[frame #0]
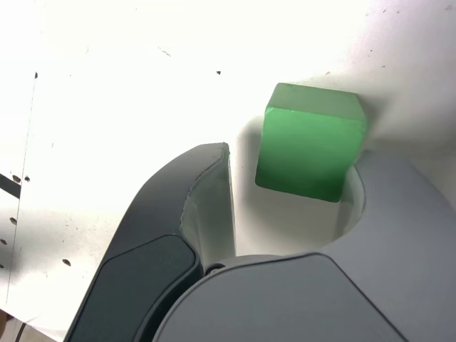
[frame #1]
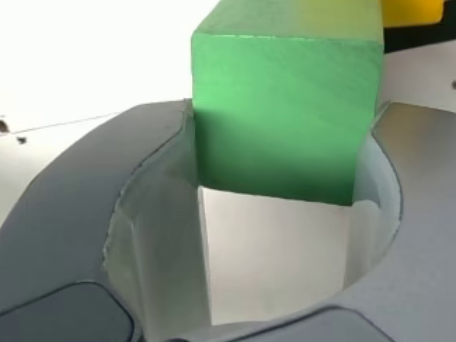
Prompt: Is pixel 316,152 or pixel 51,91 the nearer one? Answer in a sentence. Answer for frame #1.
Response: Comparing pixel 316,152 and pixel 51,91, the smaller distance from the camera belongs to pixel 316,152.

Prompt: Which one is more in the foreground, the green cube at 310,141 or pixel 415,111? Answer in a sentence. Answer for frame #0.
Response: Checking the green cube at 310,141 against pixel 415,111, the one with less depth is the green cube at 310,141.

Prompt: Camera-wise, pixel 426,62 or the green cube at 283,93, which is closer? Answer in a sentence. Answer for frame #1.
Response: In the comparison between pixel 426,62 and the green cube at 283,93, the closer to the camera is the green cube at 283,93.

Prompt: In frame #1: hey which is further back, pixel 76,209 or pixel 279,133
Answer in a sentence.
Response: Between pixel 76,209 and pixel 279,133, the more distant from the lens is pixel 279,133.

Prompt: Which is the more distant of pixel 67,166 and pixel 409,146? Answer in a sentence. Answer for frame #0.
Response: Of pixel 67,166 and pixel 409,146, the more distant from the viewpoint is pixel 67,166.

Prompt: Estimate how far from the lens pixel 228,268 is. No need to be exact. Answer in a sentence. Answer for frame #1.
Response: Pixel 228,268 lies at roughly 330 mm from the camera.

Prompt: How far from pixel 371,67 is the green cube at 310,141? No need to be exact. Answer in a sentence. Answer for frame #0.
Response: Pixel 371,67 lies at a distance from the green cube at 310,141 of about 59 mm.

